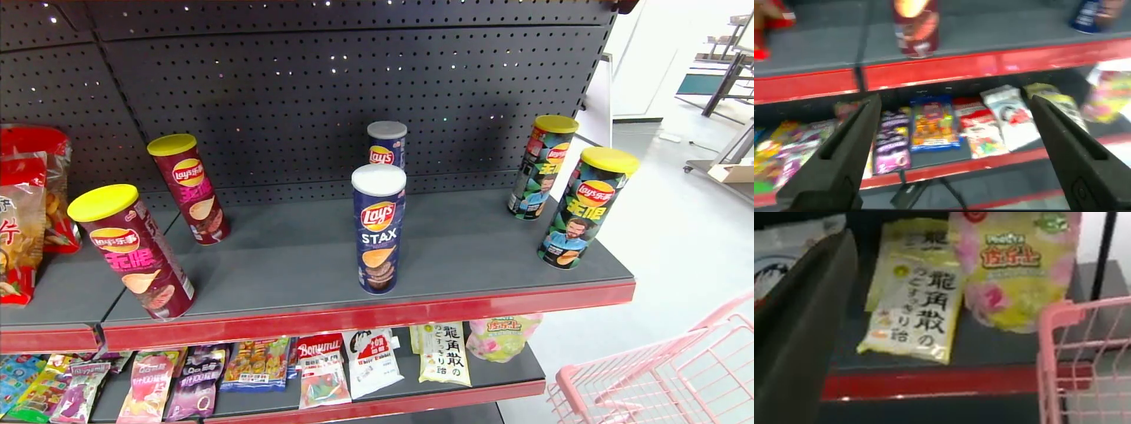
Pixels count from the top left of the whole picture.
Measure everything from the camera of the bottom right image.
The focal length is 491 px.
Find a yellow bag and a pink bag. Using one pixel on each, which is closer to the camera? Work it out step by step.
Yellow bag: pixel (916, 294), depth: about 74.5 cm
Pink bag: pixel (1011, 264), depth: about 65.8 cm
Comparison: 65.8 < 74.5
Closer: pink bag
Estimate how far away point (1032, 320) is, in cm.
71.1
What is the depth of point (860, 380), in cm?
69.4
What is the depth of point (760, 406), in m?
0.08
